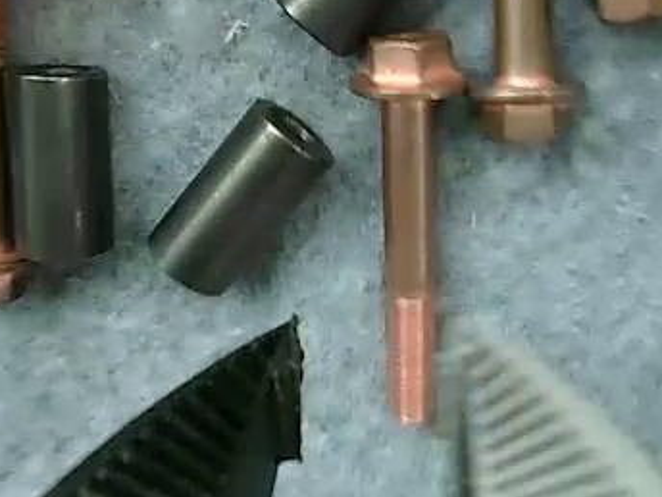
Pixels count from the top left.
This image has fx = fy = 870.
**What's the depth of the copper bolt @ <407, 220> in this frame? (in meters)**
0.156 m

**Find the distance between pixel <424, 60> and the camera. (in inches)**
5.7 in

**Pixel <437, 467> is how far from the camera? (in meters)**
0.181 m

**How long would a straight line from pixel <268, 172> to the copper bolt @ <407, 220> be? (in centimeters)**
2.7 cm

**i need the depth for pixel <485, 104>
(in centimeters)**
14.7 cm

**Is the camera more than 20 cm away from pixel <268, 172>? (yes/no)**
no

